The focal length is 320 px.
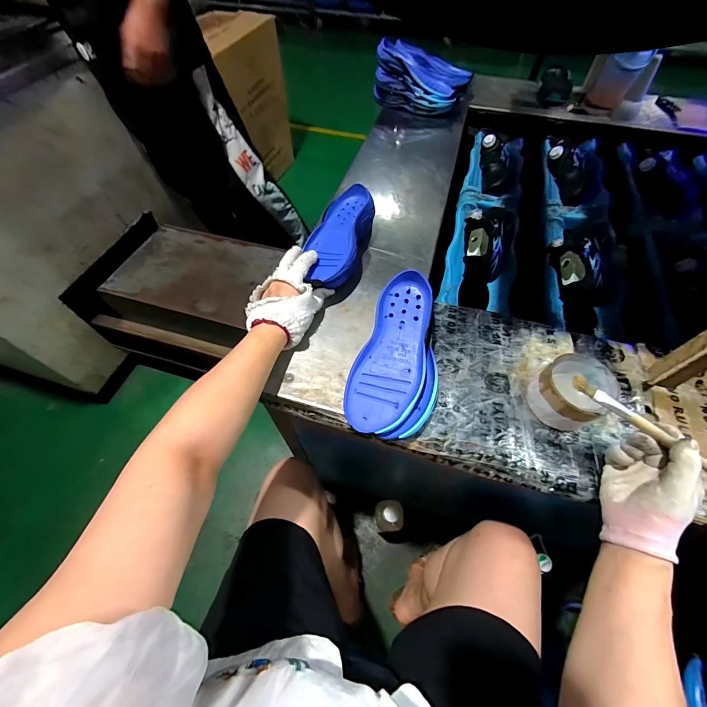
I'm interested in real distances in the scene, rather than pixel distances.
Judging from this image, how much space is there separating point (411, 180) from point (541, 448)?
0.559m

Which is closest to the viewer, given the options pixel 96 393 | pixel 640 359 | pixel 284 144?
pixel 640 359

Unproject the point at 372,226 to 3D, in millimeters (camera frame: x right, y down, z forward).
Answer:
(34, -233, 587)

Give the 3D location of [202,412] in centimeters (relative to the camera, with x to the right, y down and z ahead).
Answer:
(-14.5, 5.7, 30.8)

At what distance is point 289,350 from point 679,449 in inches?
17.23

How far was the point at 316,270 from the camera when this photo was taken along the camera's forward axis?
1.597 ft

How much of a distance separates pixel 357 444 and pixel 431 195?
1.942 ft

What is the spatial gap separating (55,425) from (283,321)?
1.070m

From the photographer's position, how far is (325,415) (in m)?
0.414

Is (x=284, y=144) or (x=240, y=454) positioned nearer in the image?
(x=240, y=454)

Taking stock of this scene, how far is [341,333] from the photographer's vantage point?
1.556ft

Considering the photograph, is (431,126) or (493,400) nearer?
(493,400)

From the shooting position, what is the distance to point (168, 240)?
3.078 ft

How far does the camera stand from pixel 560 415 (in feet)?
1.195

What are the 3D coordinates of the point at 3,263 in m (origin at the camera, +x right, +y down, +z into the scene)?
(-0.775, -0.198, 0.708)

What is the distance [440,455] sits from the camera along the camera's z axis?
0.386m

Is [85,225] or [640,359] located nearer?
[640,359]

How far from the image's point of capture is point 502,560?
1.463 feet

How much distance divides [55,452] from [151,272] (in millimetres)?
710

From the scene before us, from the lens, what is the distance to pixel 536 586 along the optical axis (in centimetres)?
43.7

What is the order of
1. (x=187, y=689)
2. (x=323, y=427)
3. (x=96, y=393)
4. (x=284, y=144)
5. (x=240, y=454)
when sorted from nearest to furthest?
(x=187, y=689)
(x=323, y=427)
(x=240, y=454)
(x=96, y=393)
(x=284, y=144)

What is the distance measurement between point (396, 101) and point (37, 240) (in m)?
0.925

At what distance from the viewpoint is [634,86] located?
69.3 cm
